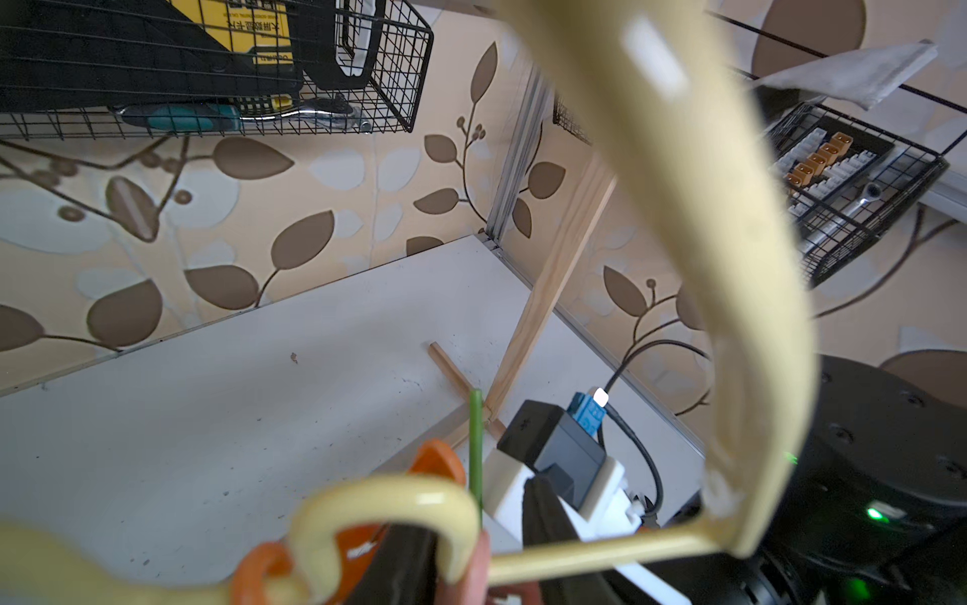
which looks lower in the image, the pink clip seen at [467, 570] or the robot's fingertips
the pink clip seen at [467, 570]
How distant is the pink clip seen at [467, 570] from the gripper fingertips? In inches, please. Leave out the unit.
1.1
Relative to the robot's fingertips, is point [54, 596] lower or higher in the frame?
lower
